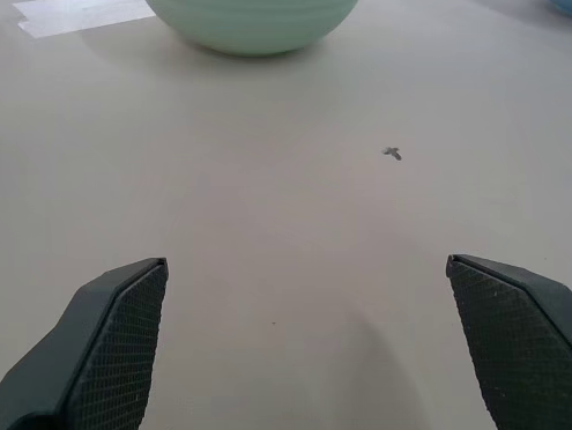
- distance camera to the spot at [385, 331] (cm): 13.5
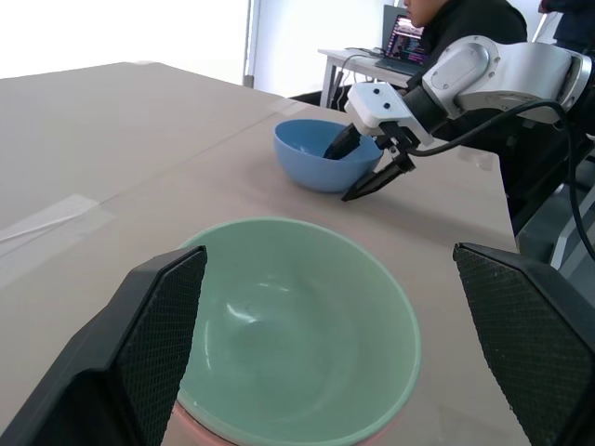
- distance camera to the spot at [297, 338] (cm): 24.1
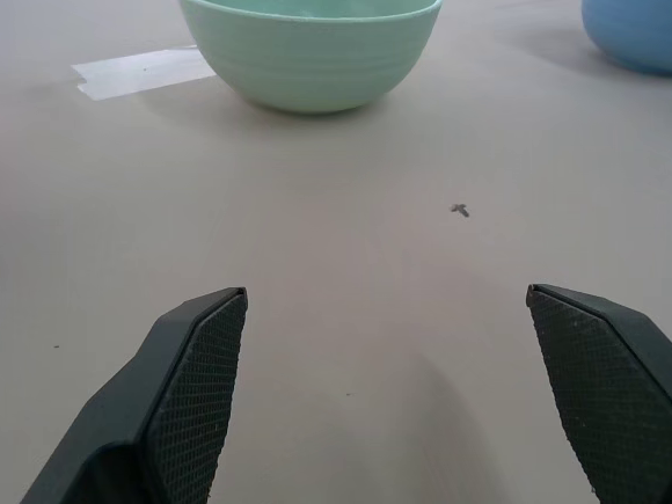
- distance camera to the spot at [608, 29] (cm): 31.1
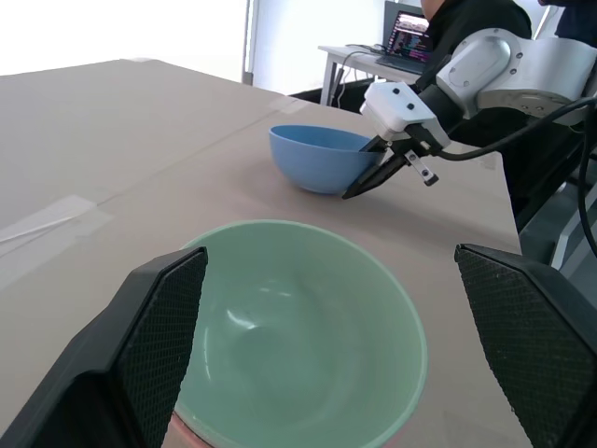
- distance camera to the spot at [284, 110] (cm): 70.3
